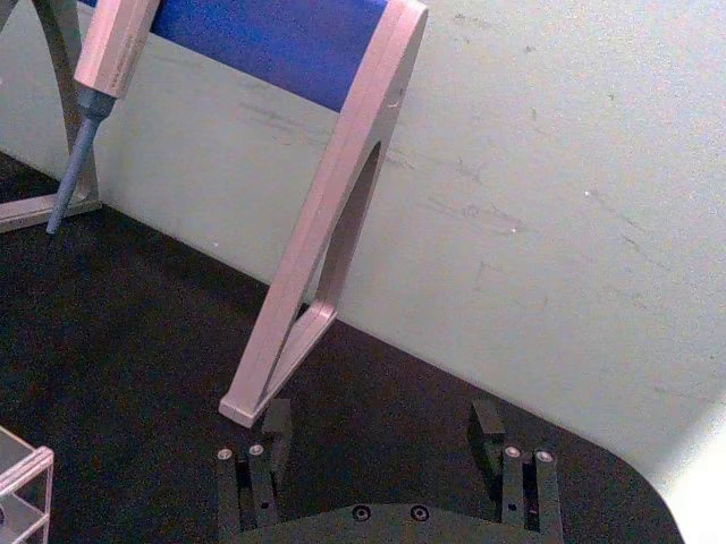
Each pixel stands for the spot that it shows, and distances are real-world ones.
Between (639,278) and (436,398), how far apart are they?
0.198 m

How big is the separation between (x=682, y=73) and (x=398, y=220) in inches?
9.22

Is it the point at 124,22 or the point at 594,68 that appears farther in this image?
the point at 594,68

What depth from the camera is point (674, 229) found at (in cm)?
35.0

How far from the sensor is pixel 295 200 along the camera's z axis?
429mm

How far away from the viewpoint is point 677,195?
13.42 inches

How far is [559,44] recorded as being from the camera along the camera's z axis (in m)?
0.328

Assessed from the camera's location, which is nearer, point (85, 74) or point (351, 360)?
point (85, 74)

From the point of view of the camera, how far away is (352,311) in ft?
1.471

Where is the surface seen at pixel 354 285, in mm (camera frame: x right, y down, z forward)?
(-5, 13, 438)

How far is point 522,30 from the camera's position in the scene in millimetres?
330

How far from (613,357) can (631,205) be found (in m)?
0.137

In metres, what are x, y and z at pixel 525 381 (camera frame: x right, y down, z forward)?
(0.159, 0.105, 0.426)

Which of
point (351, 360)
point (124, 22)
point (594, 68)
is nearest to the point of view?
point (124, 22)

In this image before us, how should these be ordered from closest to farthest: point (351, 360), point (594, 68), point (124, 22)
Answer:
point (124, 22) → point (594, 68) → point (351, 360)

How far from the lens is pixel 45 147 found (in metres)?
0.494

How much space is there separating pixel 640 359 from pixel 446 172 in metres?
0.238

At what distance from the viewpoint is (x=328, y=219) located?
0.266m

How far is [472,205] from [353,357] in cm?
17.1

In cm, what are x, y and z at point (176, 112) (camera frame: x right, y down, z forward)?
(-17.9, -15.6, 43.3)

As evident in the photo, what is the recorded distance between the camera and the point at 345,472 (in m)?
0.294

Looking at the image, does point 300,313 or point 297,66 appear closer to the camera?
point 297,66

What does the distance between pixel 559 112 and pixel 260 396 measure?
305mm
